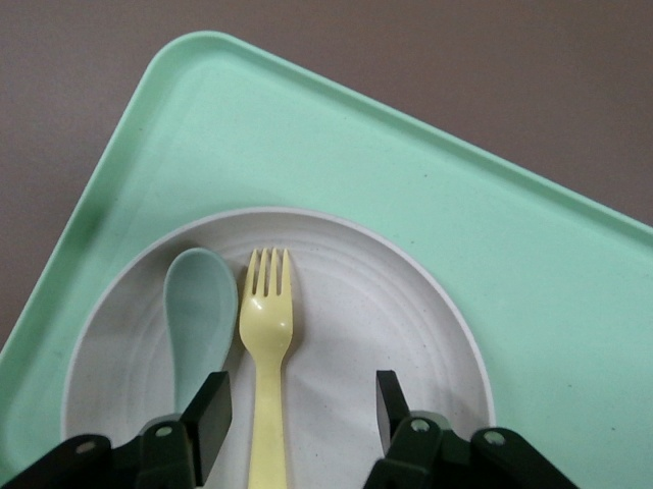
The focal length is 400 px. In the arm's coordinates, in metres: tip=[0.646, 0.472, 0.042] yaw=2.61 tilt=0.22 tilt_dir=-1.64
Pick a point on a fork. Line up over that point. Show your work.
Fork: pixel (266, 308)
Spot straight below the gripper: (314, 369)
Gap right in the image ≈ -0.023 m
Gap up in the image ≈ 0.032 m
Image right, in the arm's axes = (cos(yaw), sin(yaw)) = (cos(2.61), sin(2.61)) = (-0.862, 0.507)
Image up, in the arm's axes = (-sin(yaw), cos(yaw)) = (-0.507, -0.862)
Move = gap right · image right + gap up · image up = -0.023 · (-0.862, 0.507) + 0.032 · (-0.507, -0.862) = (0.004, -0.039) m
Target = tip + move = (0.646, 0.472) + (0.004, -0.039) = (0.650, 0.433) m
Distance to move = √(0.004² + (-0.039)²) = 0.039 m
Lined up before the move (within 0.02 m)? 0.039 ≥ 0.02, so no
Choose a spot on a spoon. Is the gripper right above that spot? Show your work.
Spoon: pixel (200, 292)
Spot straight below the gripper: (314, 369)
Gap right in the image ≈ -0.056 m
Gap up in the image ≈ 0.040 m
Image right, in the arm's axes = (cos(yaw), sin(yaw)) = (cos(2.61), sin(2.61)) = (-0.862, 0.507)
Image up, in the arm's axes = (-sin(yaw), cos(yaw)) = (-0.507, -0.862)
Move = gap right · image right + gap up · image up = -0.056 · (-0.862, 0.507) + 0.040 · (-0.507, -0.862) = (0.028, -0.063) m
Target = tip + move = (0.646, 0.472) + (0.028, -0.063) = (0.674, 0.409) m
Distance to move = √(0.028² + (-0.063)²) = 0.069 m
Lined up (within 0.02 m)? 0.069 ≥ 0.02, so no
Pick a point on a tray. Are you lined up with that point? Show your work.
Tray: pixel (228, 127)
Spot straight below the gripper: (314, 369)
Gap right in the image ≈ -0.048 m
Gap up in the image ≈ 0.132 m
Image right, in the arm's axes = (cos(yaw), sin(yaw)) = (cos(2.61), sin(2.61)) = (-0.862, 0.507)
Image up, in the arm's axes = (-sin(yaw), cos(yaw)) = (-0.507, -0.862)
Move = gap right · image right + gap up · image up = -0.048 · (-0.862, 0.507) + 0.132 · (-0.507, -0.862) = (-0.026, -0.138) m
Target = tip + move = (0.646, 0.472) + (-0.026, -0.138) = (0.620, 0.334) m
Distance to move = √((-0.026)² + (-0.138)²) = 0.140 m
Lined up (within 0.02 m)? 0.140 ≥ 0.02, so no
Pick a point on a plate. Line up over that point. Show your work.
Plate: pixel (372, 313)
Spot straight below the gripper: (314, 369)
Gap right in the image ≈ 0.030 m
Gap up in the image ≈ 0.028 m
Image right, in the arm's axes = (cos(yaw), sin(yaw)) = (cos(2.61), sin(2.61)) = (-0.862, 0.507)
Image up, in the arm's axes = (-sin(yaw), cos(yaw)) = (-0.507, -0.862)
Move = gap right · image right + gap up · image up = 0.030 · (-0.862, 0.507) + 0.028 · (-0.507, -0.862) = (-0.040, -0.009) m
Target = tip + move = (0.646, 0.472) + (-0.040, -0.009) = (0.606, 0.463) m
Distance to move = √((-0.040)² + (-0.009)²) = 0.041 m
Lined up before the move (within 0.02 m)? 0.041 ≥ 0.02, so no
